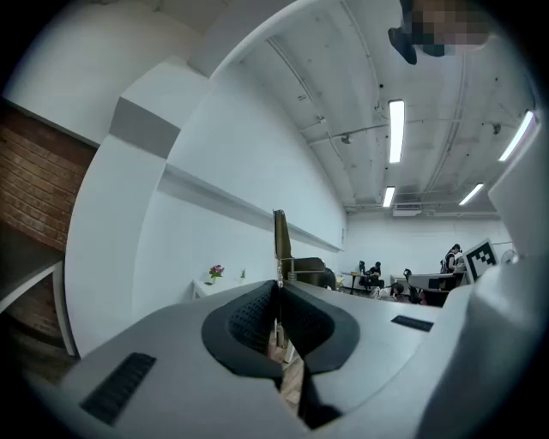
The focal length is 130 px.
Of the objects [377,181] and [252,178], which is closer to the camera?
[252,178]

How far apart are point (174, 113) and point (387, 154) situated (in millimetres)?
3423

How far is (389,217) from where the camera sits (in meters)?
3.890

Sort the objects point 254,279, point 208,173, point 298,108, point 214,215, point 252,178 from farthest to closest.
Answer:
point 298,108 → point 254,279 → point 252,178 → point 214,215 → point 208,173

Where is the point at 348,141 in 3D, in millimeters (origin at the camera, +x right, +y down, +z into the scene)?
(1146, -1199, 1667)

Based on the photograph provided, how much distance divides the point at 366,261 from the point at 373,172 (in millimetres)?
3107

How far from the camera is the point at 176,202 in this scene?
32.06 inches

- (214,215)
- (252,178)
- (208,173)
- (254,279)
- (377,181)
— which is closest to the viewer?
(208,173)

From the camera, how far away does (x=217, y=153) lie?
2.956ft

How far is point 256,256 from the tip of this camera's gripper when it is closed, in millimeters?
1369

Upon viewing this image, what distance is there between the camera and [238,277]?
4.017 ft

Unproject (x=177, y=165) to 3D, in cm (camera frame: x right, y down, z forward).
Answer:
(-62.4, -34.7, 69.2)

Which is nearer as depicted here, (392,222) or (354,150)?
(354,150)

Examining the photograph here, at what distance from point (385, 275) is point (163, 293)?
5.645 m

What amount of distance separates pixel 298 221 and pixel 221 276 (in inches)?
47.36

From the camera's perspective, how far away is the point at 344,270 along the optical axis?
422.6cm

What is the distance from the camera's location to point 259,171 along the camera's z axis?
124.0 centimetres

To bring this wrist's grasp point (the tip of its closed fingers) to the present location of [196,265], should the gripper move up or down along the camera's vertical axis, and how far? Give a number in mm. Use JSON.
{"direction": "down", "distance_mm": 325}

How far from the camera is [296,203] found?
5.796 feet

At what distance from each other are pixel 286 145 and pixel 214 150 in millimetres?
1066

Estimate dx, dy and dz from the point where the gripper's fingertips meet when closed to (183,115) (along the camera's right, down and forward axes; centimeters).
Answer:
(-52.3, -63.8, 41.4)

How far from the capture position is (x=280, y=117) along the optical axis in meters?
1.551

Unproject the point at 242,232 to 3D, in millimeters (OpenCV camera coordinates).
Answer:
(-321, 144, 1272)

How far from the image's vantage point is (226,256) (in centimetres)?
113.4

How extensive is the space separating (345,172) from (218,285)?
323.3cm

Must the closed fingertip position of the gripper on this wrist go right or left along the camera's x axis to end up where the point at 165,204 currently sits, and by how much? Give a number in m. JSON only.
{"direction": "left", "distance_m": 0.779}

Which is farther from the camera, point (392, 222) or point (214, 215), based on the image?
point (392, 222)
